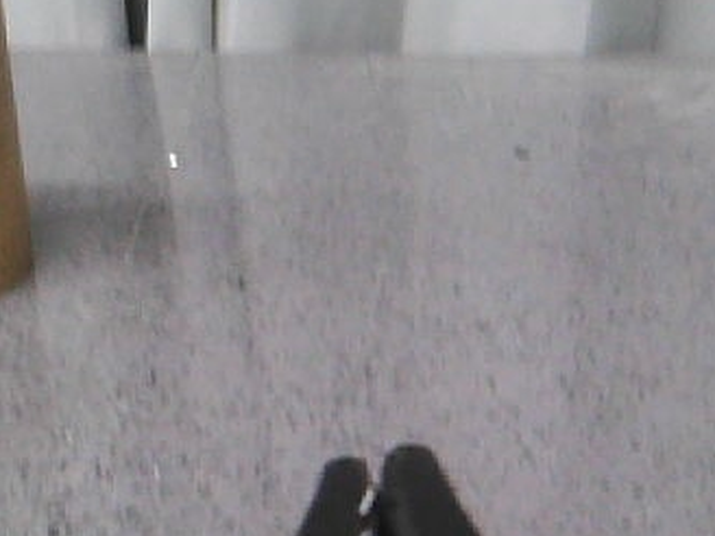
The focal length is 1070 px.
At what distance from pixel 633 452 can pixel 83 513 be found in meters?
0.14

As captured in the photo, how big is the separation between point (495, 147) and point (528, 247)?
0.382 ft

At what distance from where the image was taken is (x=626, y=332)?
0.35 m

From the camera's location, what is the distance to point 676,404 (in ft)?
1.01

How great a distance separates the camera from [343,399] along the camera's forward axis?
308 millimetres

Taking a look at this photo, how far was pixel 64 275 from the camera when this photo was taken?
376 mm

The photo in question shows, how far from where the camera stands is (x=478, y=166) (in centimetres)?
48.6

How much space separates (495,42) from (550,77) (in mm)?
81

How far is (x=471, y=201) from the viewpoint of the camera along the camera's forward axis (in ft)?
1.47

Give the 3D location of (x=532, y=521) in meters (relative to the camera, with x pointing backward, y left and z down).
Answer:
(-0.260, -0.042, 0.061)

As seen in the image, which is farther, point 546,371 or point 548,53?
point 548,53

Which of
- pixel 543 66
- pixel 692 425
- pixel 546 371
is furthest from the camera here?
pixel 543 66

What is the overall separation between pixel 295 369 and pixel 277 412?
2.5cm

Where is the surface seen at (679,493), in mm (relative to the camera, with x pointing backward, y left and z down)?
(-270, -81, 56)

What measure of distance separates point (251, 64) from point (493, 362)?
0.36 m

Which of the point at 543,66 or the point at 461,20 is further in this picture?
the point at 461,20

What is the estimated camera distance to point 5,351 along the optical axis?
327 mm

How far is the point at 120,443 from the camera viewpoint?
28.6 centimetres

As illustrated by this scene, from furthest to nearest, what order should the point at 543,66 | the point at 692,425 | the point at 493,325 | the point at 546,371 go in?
the point at 543,66
the point at 493,325
the point at 546,371
the point at 692,425

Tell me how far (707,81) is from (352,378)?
39.4cm

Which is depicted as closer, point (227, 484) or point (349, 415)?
point (227, 484)

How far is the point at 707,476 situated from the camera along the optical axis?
277 mm

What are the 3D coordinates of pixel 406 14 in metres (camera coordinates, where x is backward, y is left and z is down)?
(-0.706, -0.032, -0.168)
